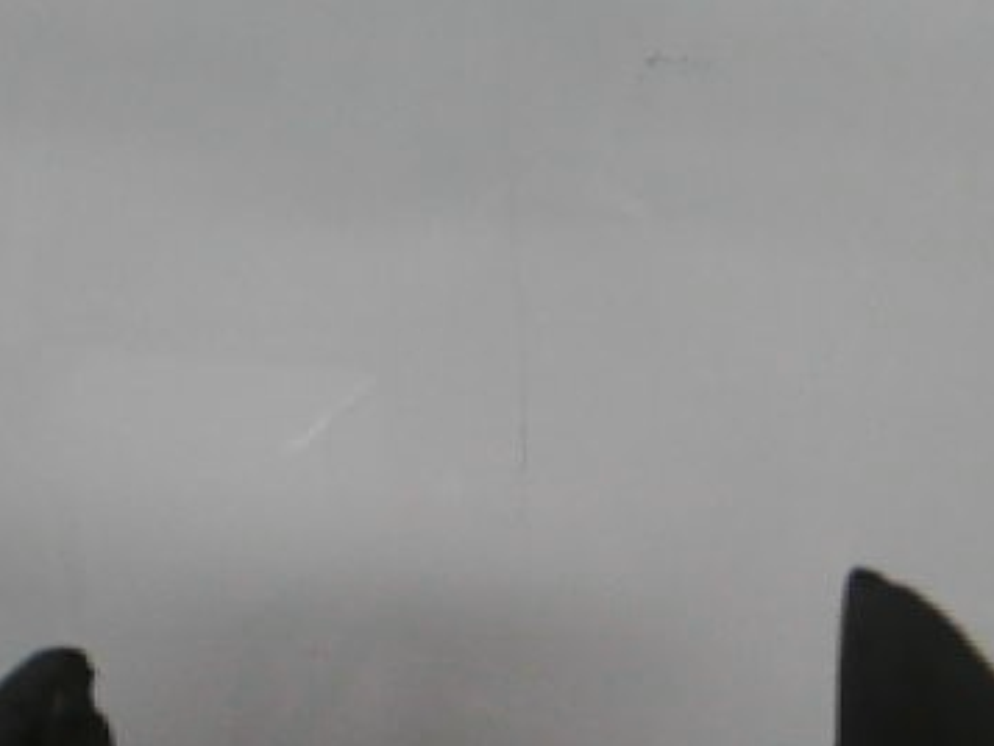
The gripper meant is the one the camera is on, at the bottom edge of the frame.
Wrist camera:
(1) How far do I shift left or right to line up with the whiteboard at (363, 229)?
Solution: 25 millimeters to the left
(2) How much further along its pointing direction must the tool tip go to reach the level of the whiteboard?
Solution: ~188 millimeters
